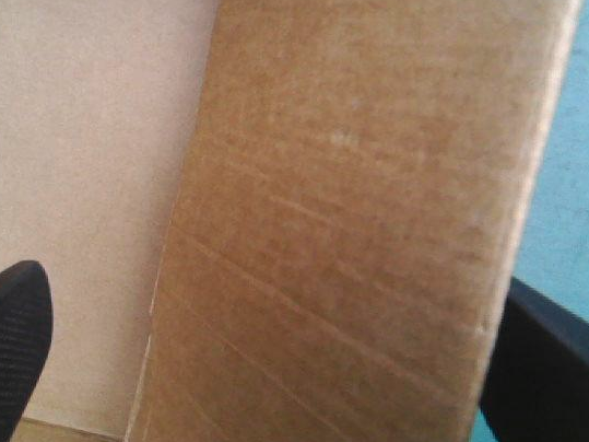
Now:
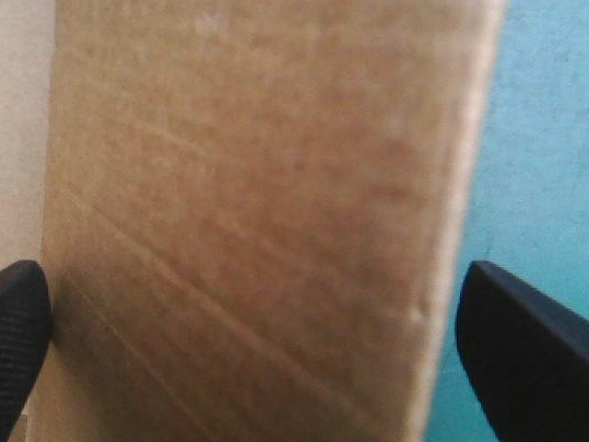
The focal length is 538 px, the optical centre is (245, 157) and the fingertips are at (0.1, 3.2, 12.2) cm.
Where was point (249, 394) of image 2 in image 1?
[356, 385]
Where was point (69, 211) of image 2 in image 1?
[194, 256]
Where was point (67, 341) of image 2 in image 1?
[185, 357]
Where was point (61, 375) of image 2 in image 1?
[175, 385]
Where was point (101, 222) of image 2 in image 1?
[227, 266]
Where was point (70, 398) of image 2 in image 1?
[181, 405]
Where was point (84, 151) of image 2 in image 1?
[216, 212]
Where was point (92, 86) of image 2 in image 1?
[230, 166]
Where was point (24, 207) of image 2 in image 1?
[146, 251]
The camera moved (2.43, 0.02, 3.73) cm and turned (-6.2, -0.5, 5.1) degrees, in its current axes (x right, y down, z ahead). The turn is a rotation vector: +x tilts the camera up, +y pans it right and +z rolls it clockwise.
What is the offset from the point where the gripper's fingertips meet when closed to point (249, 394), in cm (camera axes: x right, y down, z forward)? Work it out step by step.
In image 1: (356, 385)
Lens distortion: small
Corrected for the turn = (356, 385) rotated by (6.2, 0.5, -5.1) degrees = (373, 309)
Shift in x = 373 - 249 = 124 px
Pixels from centre = 373 - 245 = 128 px
Depth = (focal length * move right - pixels from centre * move ahead) / shift = (538 * 2.43 - 128 * 3.73) / 124 = (1307.34 - 477.44) / 124 = 829.9 / 124 = 6.7 cm
Right of the camera = (x - centre x) * depth / focal length = (249 - 245) * 6.7 / 538 = 0.0 cm
Down from the camera = (y - centre y) * depth / focal length = (394 - 157) * 6.7 / 538 = 3.0 cm
From the fingertips = (right, down, depth) - fingertips = (0.0, 3.0, 6.7) - (0.1, 3.2, 12.2) = (-0.1, -0.2, -5.5) cm
Between the fingers? no
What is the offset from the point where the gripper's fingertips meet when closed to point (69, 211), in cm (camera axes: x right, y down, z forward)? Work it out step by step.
In image 1: (194, 256)
Lens distortion: small
Corrected for the turn = (194, 256) rotated by (6.2, 0.5, -5.1) degrees = (206, 201)
Shift in x = 206 - 69 = 137 px
Pixels from centre = 206 - 245 = -39 px
Depth = (focal length * move right - pixels from centre * move ahead) / shift = (538 * 2.43 - (-39) * 3.73) / 137 = (1307.34 - (-145.47)) / 137 = 1452.81 / 137 = 10.6 cm
Right of the camera = (x - centre x) * depth / focal length = (69 - 245) * 10.6 / 538 = -3.5 cm
Down from the camera = (y - centre y) * depth / focal length = (211 - 157) * 10.6 / 538 = 1.1 cm
From the fingertips = (right, down, depth) - fingertips = (-3.5, 1.1, 10.6) - (0.1, 3.2, 12.2) = (-3.6, -2.1, -1.6) cm
Between the fingers? no
